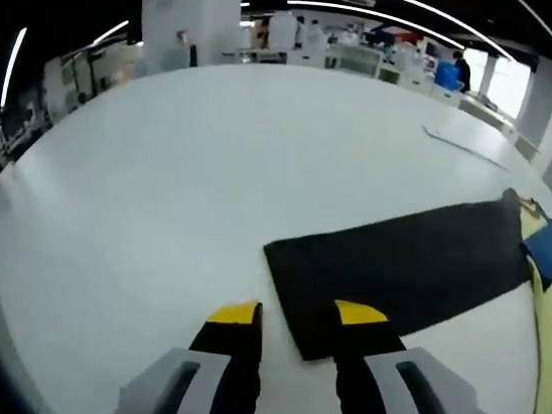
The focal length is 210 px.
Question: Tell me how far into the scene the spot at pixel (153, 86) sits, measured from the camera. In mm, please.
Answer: I'd say 697 mm.

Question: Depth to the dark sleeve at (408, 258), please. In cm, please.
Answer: Its depth is about 14.6 cm.

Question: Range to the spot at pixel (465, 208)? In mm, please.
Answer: Close to 187 mm.

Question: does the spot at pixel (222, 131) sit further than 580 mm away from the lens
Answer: No

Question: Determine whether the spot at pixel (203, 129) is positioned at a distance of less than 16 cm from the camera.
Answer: No

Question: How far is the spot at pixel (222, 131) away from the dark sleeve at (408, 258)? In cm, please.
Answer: Somewhere around 28.9 cm.

